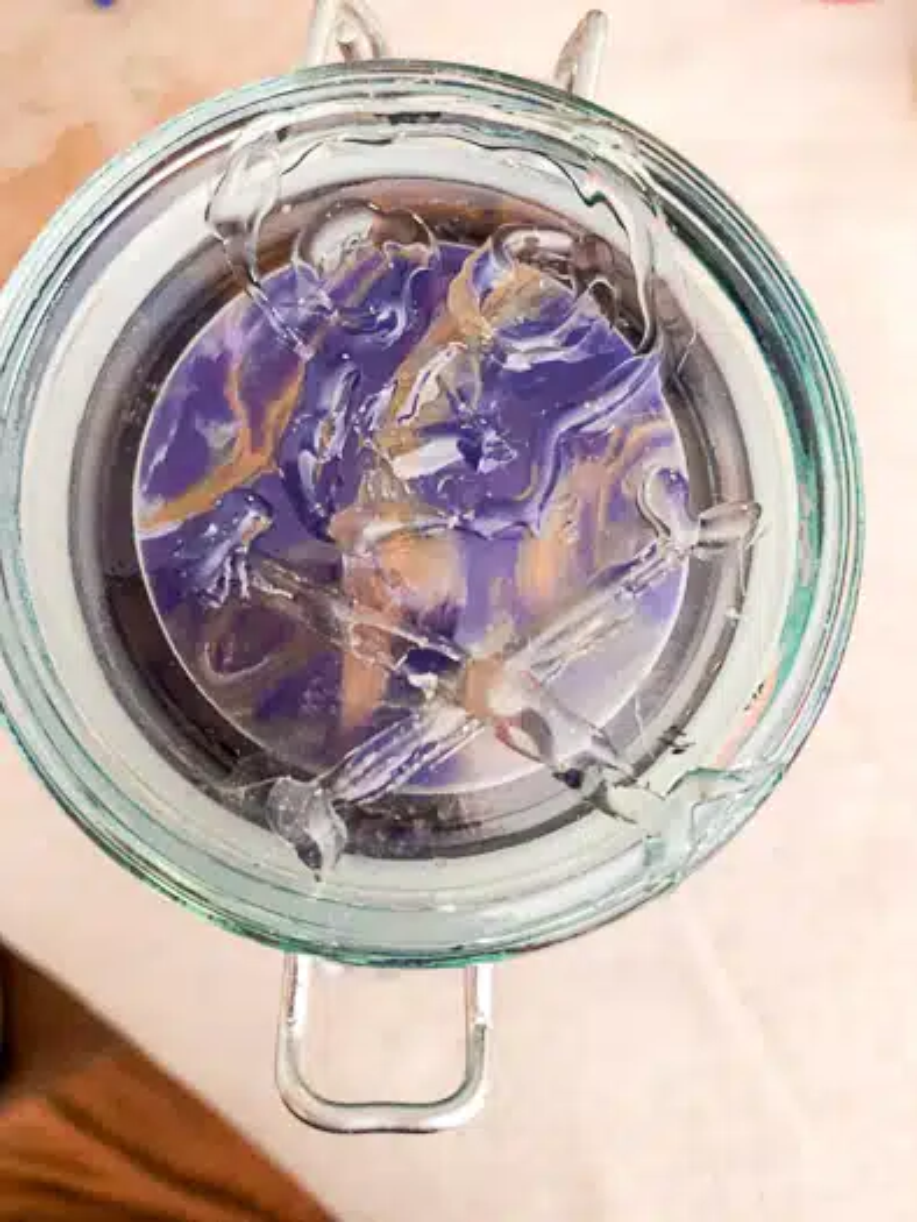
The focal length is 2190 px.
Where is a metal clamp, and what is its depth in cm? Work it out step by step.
Pixel: (382, 1109)
Opposite edges: (278, 1062), (487, 1069)
Size in pixels = sqrt((487 - 278)^2 + (1069 - 1062)^2) = 209 px
True size: about 2.7 cm
Depth = focal length * true size / size in pixels = 2190 * 2.7 / 209 = 28.3 cm
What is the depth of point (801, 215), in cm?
30.7
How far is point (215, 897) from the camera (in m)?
0.266
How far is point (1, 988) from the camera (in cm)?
36.4
